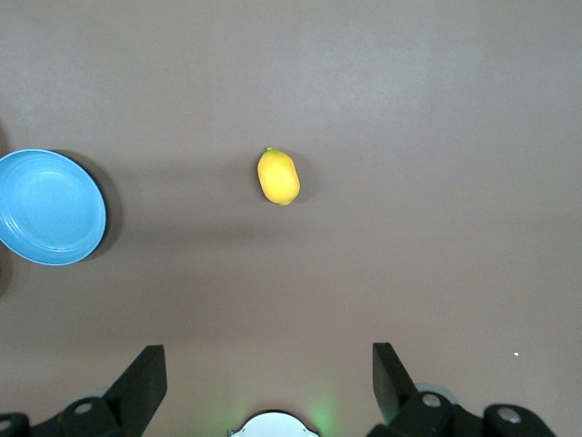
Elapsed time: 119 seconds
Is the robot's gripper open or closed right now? The gripper is open.
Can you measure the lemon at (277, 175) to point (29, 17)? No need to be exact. 17 inches
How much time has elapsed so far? 119 seconds have elapsed.
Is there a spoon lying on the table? No, there isn't.
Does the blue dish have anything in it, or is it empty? It looks empty.
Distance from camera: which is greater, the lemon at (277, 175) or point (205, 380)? Point (205, 380)
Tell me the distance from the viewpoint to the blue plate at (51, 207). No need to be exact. 23 inches
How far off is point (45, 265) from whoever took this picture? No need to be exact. 25 inches
